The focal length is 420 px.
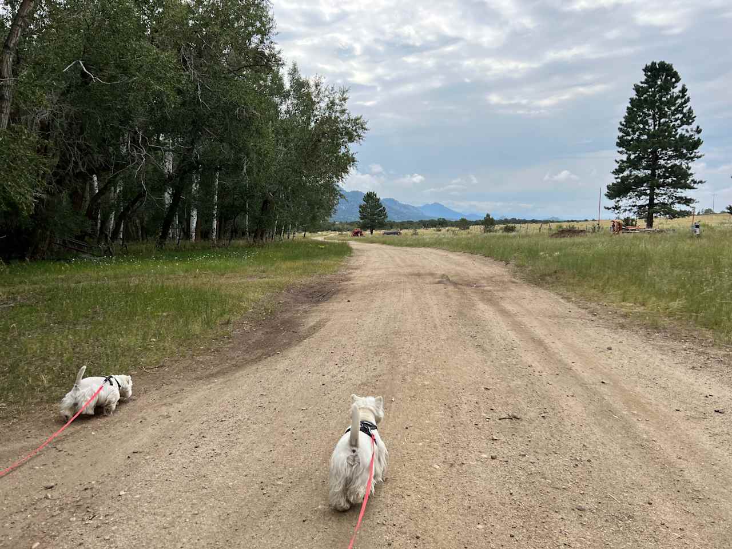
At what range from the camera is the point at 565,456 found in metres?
3.58

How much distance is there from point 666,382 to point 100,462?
6108mm

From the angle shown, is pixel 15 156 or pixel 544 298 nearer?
pixel 15 156

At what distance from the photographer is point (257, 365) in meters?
6.20

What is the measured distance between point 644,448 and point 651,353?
10.1 ft

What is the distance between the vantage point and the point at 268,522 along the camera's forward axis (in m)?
2.85

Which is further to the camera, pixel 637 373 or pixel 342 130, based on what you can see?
pixel 342 130

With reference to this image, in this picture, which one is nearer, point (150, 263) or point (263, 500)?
point (263, 500)

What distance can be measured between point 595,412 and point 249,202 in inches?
947

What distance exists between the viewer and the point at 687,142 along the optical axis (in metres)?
36.3

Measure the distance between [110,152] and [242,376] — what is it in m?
16.4

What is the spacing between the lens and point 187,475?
3.42 meters

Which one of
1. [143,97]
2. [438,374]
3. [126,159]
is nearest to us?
[438,374]

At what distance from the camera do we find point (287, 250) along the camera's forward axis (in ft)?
79.6

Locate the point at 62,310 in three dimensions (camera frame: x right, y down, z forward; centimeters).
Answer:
(-589, 71, 821)

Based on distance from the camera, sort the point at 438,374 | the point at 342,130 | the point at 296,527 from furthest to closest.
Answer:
1. the point at 342,130
2. the point at 438,374
3. the point at 296,527

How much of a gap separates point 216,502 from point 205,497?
4.5 inches

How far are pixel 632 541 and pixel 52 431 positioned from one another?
5.09 m

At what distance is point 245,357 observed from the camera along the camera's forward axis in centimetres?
657

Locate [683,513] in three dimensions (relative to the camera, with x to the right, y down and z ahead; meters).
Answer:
(2.14, 1.61, 2.85)

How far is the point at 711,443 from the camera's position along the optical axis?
3.72 meters

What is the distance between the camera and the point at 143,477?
3.42 metres

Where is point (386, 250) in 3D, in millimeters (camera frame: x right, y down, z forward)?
(1425, -1620, 28859)
